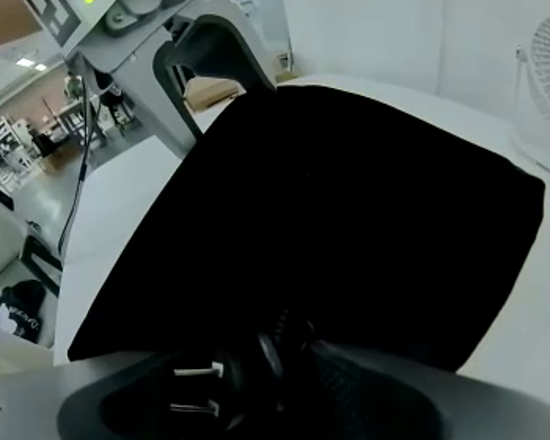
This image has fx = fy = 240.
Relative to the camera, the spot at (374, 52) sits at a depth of 43.2 centimeters.
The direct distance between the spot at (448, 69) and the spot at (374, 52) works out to 15.9 centimeters.
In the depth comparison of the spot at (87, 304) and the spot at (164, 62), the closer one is the spot at (164, 62).
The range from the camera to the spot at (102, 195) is 31.3 centimeters.
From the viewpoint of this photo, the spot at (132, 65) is 11.7 centimeters away.
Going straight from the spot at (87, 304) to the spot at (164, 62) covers 20.7 centimeters.
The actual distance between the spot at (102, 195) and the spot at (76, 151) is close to 460.3 centimeters.
